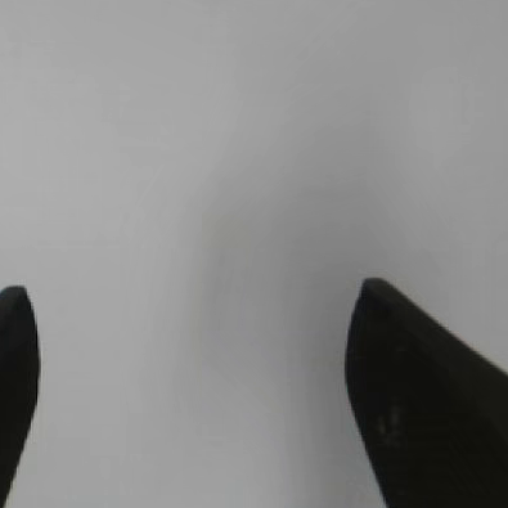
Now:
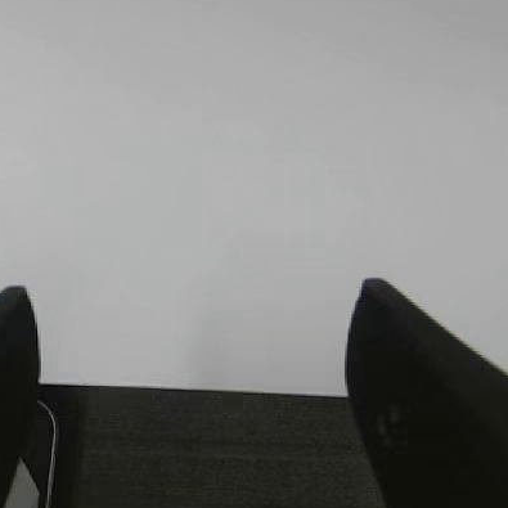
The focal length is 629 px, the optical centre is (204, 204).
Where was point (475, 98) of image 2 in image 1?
hidden
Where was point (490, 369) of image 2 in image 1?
on the gripper
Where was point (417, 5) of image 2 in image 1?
hidden
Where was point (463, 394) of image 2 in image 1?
on the gripper
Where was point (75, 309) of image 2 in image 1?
out of view
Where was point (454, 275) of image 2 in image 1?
out of view
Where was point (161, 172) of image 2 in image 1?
out of view
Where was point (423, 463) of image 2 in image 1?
on the gripper
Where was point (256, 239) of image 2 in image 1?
out of view
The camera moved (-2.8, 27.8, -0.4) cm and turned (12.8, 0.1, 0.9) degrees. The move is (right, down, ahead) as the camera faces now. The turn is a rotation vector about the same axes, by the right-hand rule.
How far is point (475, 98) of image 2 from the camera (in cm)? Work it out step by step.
In image 1: hidden, so can't triangulate
Estimated depth: about 33.5 cm
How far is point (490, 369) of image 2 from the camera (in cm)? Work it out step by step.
In image 1: it moves with the camera, so can't triangulate
Estimated depth: about 8.9 cm
